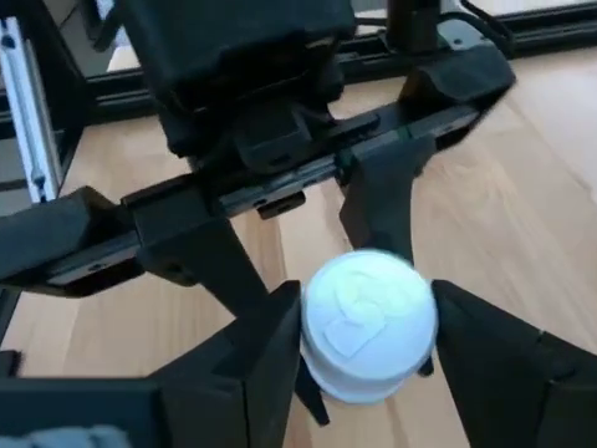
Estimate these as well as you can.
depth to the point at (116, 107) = 41.7 cm.
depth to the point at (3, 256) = 12.1 cm.
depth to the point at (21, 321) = 27.1 cm.
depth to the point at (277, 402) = 7.8 cm.
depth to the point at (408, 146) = 14.2 cm.
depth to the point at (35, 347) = 25.7 cm.
